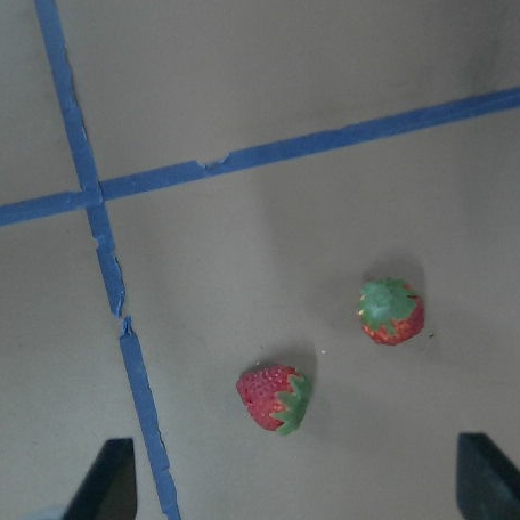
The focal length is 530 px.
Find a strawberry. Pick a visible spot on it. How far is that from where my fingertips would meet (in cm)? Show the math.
Where the fingertips would meet: at (292, 447), depth ≈ 16.0 cm
Strawberry: at (275, 392), depth ≈ 24.6 cm
Ahead = object depth − fingertip depth = 24.6 − 16.0 = 8.6 cm
Right of the fingertips ≈ -0.2 cm
Down from the fingertips ≈ 0.5 cm
Total distance = √(ahead² + right² + down²) = √(8.6² + (-0.2)² + 0.5²) = 8.6 cm
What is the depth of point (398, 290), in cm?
24.1
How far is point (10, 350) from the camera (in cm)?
26.8
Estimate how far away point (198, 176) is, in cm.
26.1
